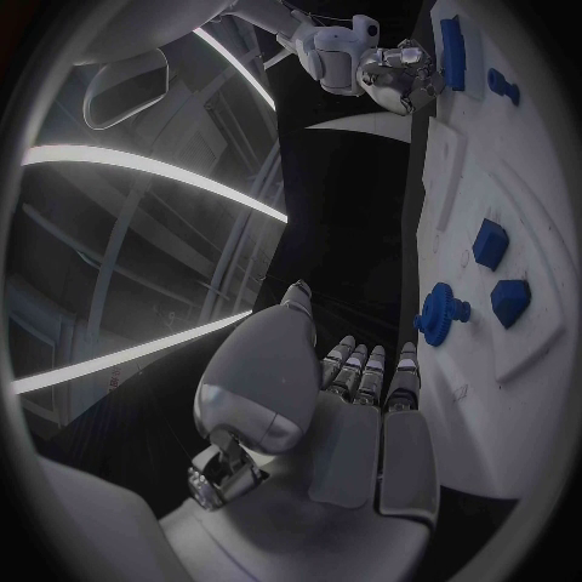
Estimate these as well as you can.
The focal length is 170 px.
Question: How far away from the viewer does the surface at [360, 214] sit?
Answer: 140.1 cm.

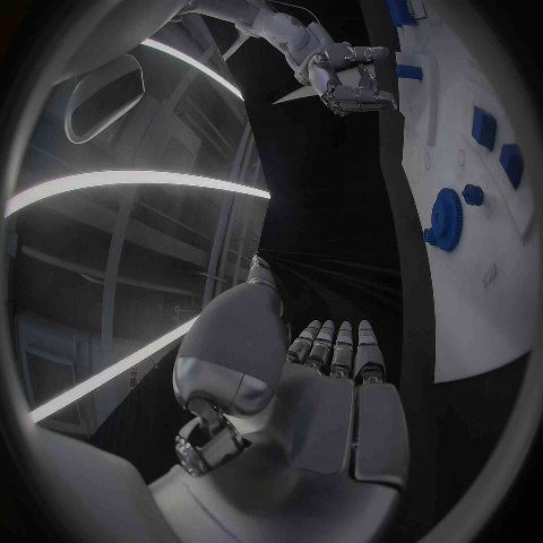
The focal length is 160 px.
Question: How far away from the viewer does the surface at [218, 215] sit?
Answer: 280.1 cm.

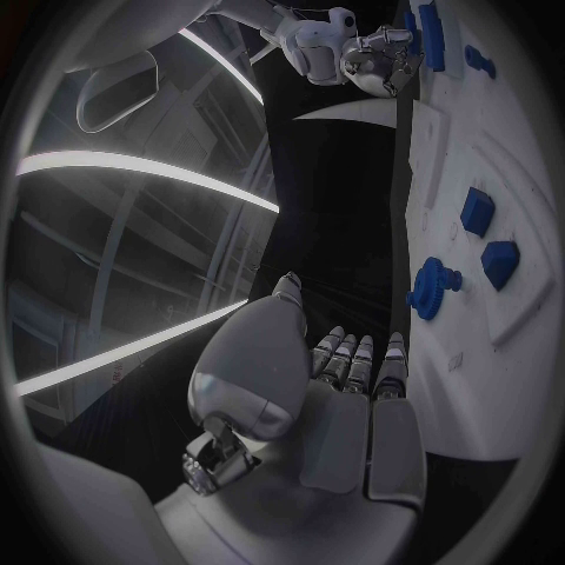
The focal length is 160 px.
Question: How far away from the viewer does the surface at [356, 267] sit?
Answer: 125.6 cm.

